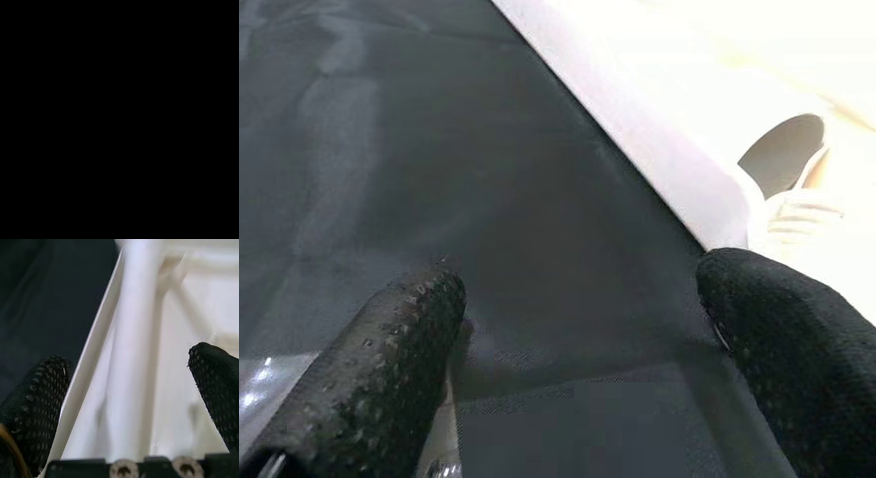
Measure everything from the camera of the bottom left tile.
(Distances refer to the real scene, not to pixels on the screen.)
the point at (216, 355)–the point at (39, 304) distance = 24 cm
distance from the point at (215, 363) to the point at (1, 445) = 8 cm
the point at (223, 395) depth value = 7 cm
direct distance the point at (161, 411)–the point at (223, 395) = 9 cm
deeper object, the point at (161, 411) vs the point at (39, 304) = The point at (39, 304)
the point at (215, 363) distance from lens = 8 cm
the point at (56, 397) camera distance = 8 cm
the point at (1, 445) depth (from camera) = 5 cm
